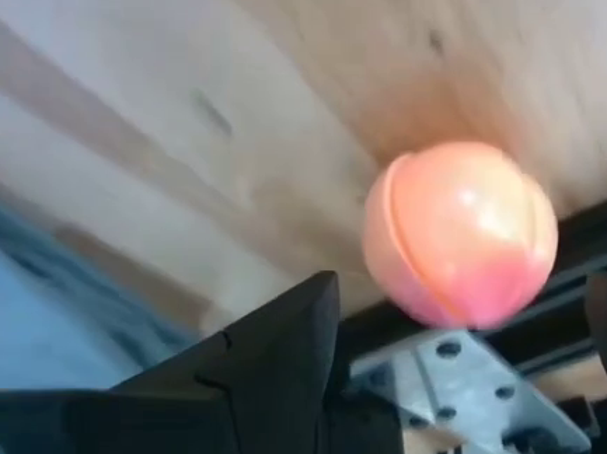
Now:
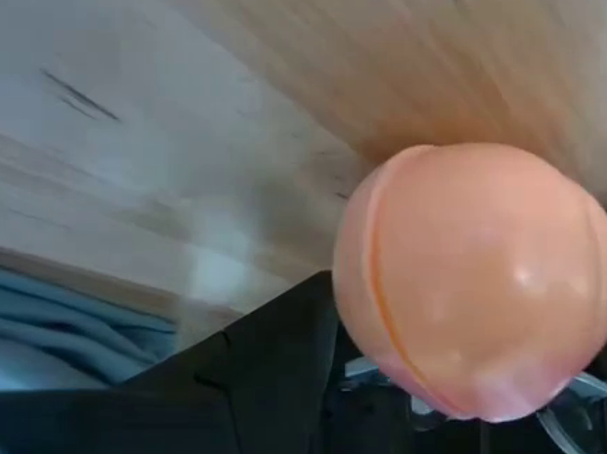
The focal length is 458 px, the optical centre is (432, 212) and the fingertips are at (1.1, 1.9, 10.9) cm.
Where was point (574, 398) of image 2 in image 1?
[556, 446]
